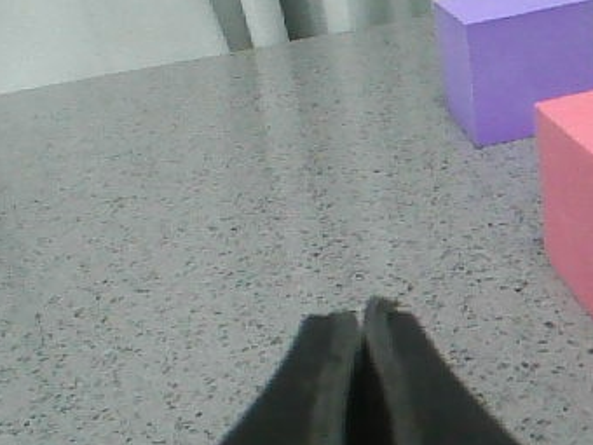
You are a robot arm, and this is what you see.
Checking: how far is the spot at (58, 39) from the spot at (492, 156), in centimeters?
Roughly 37.4 centimeters in a straight line.
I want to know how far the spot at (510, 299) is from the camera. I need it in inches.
The camera is 10.9 inches from the spot at (510, 299).
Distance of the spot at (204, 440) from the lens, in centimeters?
Depth: 24.6 centimeters.
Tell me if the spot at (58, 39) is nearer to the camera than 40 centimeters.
no
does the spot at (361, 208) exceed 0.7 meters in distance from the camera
no
